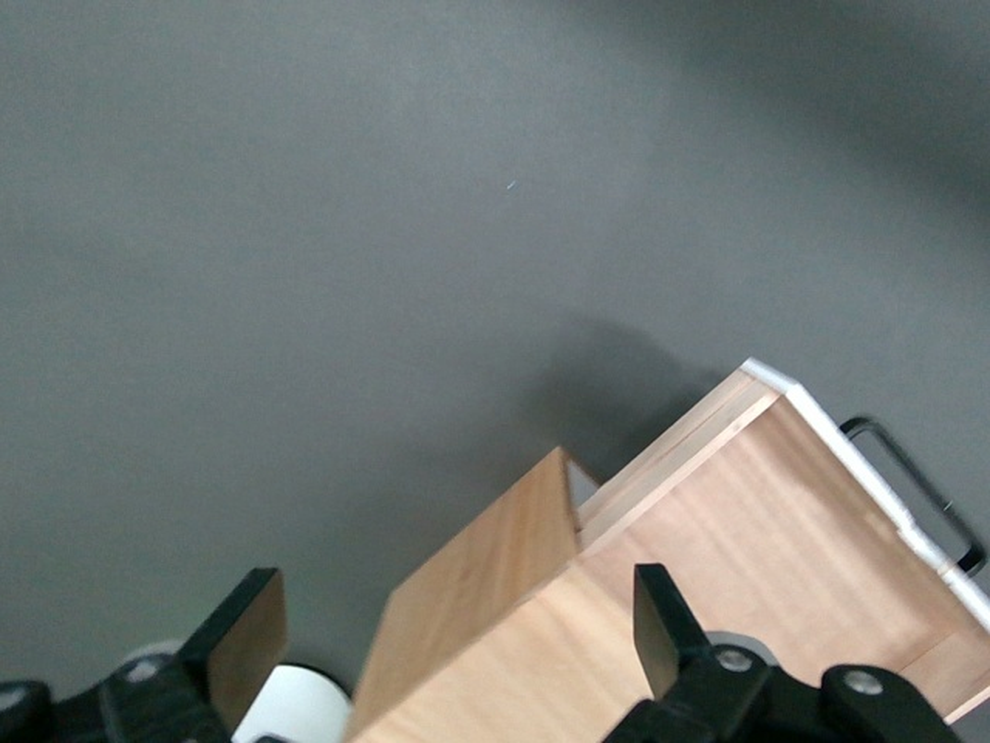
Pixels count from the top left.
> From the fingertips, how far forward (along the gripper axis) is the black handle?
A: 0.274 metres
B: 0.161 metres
A
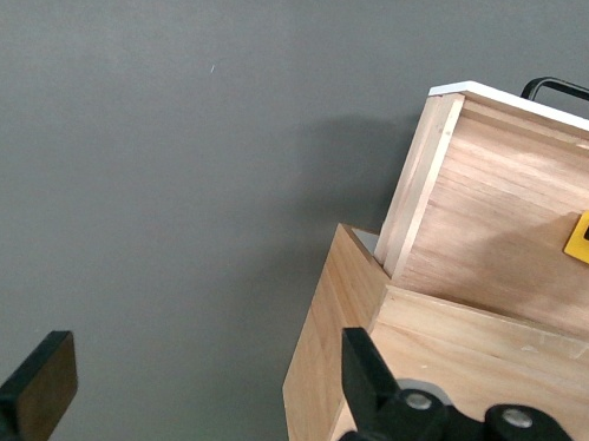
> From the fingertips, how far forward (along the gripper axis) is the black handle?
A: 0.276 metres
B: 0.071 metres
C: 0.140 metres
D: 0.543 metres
A
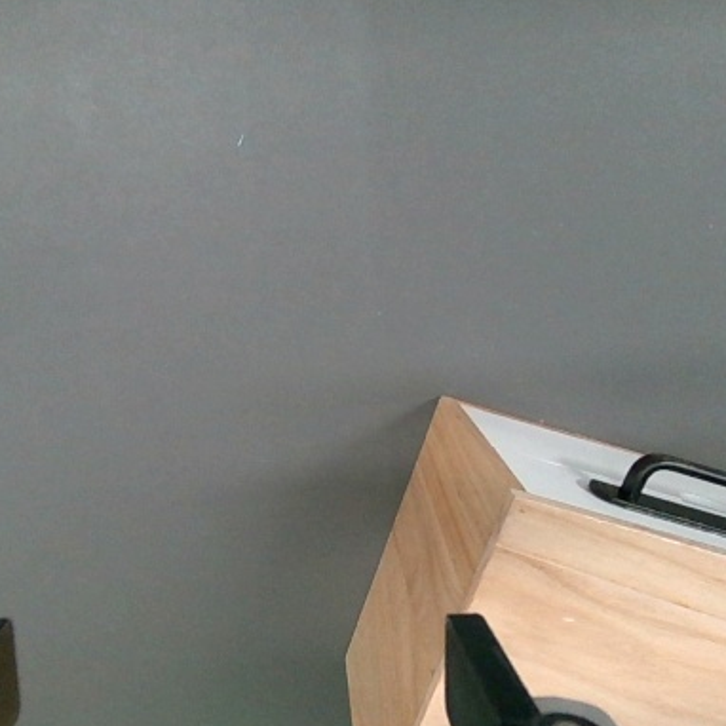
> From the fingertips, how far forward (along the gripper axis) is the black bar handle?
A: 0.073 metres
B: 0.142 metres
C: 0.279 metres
C
